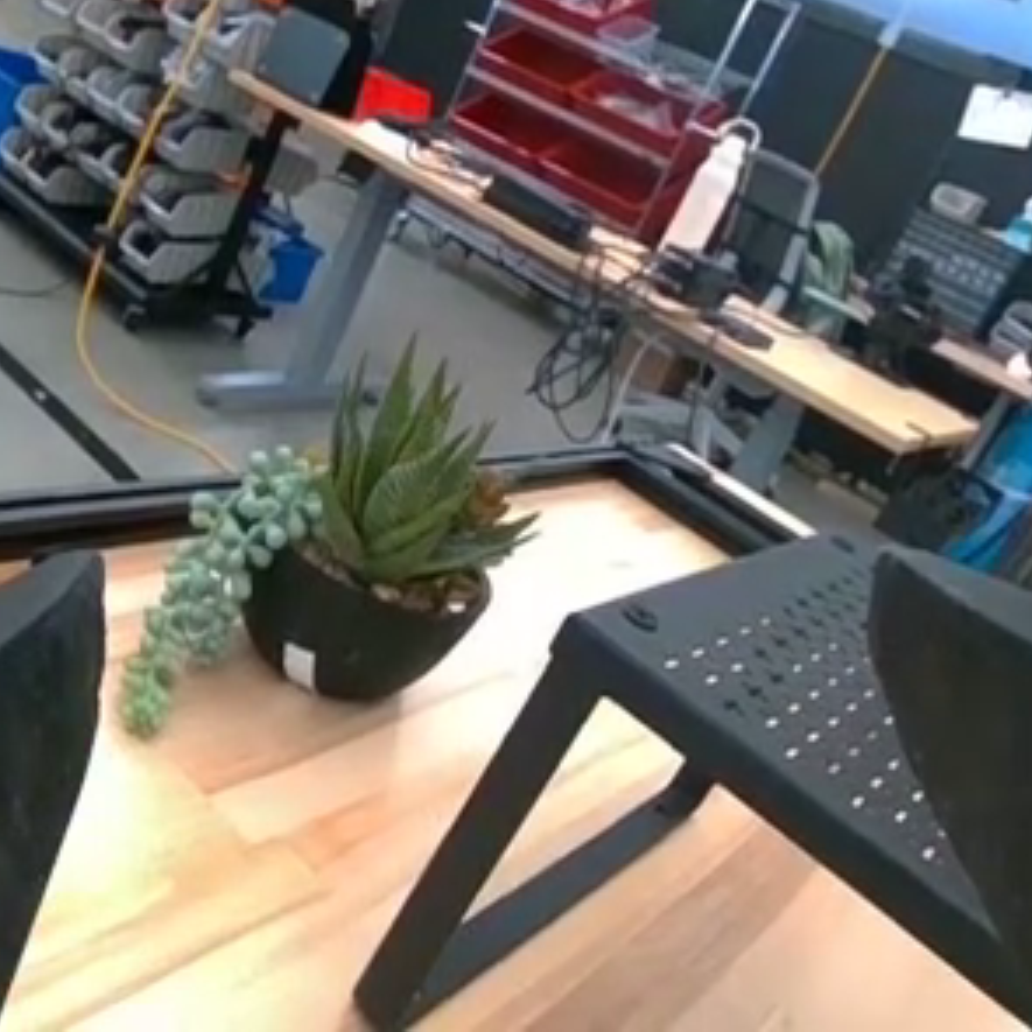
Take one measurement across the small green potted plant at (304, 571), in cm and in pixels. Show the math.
Real size ~ 10.2 cm
Edges: (239, 487), (398, 691)
Apparent size = sqrt((398 - 239)**2 + (691 - 487)**2) = 259 px
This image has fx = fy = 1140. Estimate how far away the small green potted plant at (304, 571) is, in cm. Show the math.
Depth = focal length * real size / apparent size = 1140 * 10.2 / 259 = 44.9 cm
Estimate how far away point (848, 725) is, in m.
0.266
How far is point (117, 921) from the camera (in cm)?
31.0
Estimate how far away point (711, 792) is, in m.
0.486
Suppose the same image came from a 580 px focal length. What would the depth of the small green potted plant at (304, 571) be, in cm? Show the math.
Depth = focal length * real size / apparent size = 580 * 10.2 / 259 = 22.8 cm
